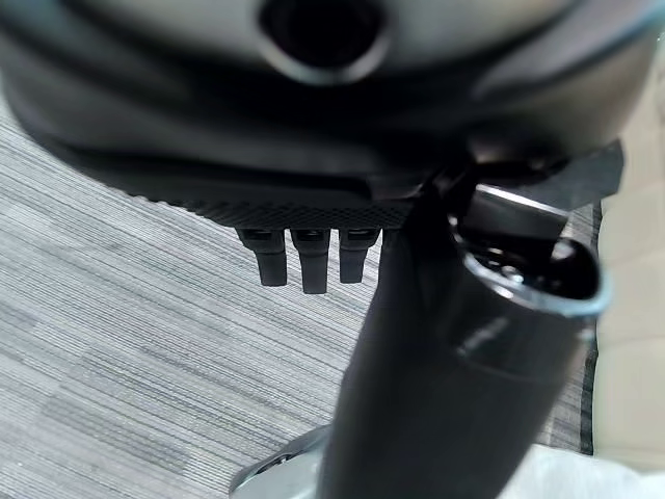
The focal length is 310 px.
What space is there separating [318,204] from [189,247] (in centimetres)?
60.8

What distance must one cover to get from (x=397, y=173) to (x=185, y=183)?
0.041m

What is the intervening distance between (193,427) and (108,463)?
12.8 centimetres

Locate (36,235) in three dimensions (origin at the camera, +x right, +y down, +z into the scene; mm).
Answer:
(-549, -47, 551)

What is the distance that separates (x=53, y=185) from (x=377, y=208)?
2.486 feet

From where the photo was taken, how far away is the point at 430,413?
0.229 feet

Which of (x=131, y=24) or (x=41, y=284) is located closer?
(x=131, y=24)

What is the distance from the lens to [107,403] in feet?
1.672

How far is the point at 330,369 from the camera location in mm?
601

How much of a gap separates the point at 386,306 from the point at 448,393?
23mm

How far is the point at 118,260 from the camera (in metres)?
0.570

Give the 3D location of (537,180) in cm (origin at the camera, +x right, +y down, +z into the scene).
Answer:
(3.6, -1.6, 6.0)

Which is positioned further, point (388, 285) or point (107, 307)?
point (107, 307)

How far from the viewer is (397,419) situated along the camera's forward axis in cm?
7.5

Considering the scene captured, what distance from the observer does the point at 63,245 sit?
55.6 cm

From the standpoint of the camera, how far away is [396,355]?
7.2 centimetres

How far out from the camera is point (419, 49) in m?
0.044

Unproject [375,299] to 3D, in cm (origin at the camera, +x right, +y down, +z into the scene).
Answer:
(0.7, 1.0, 8.1)

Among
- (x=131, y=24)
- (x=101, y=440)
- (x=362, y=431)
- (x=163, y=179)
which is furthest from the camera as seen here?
(x=101, y=440)

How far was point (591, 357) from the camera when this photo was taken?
0.661 m

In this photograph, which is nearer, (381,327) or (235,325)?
(381,327)

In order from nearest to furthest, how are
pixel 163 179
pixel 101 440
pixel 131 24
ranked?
pixel 131 24, pixel 163 179, pixel 101 440

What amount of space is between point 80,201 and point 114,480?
481 millimetres
